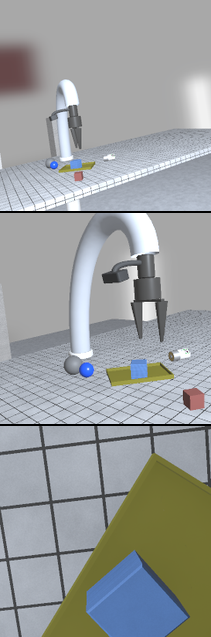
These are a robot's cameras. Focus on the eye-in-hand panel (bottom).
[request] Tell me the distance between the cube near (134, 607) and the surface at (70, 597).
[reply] approx. 5.1 cm
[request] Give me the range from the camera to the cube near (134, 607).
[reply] approx. 22.9 cm
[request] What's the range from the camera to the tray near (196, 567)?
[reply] approx. 27.0 cm
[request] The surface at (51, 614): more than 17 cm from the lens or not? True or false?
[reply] true
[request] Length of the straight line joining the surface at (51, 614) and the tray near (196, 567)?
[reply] approx. 10.2 cm
